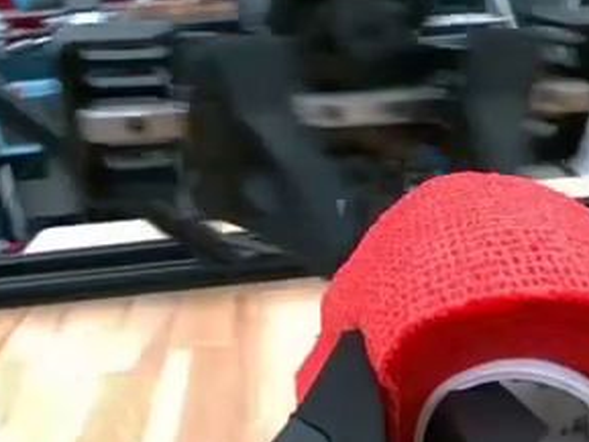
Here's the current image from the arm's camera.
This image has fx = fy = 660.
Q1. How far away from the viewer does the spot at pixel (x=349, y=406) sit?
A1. 7.8 cm.

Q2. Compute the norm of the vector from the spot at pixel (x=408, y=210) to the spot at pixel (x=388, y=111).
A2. 9.4 cm.

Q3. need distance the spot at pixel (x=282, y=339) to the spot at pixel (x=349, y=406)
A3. 39.7 cm.

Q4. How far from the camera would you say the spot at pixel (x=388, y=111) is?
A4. 20.0 cm.

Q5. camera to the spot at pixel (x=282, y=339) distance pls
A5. 46.9 cm.

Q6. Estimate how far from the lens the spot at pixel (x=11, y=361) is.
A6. 48.3 cm.

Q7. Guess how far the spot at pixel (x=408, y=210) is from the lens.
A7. 11.2 cm.

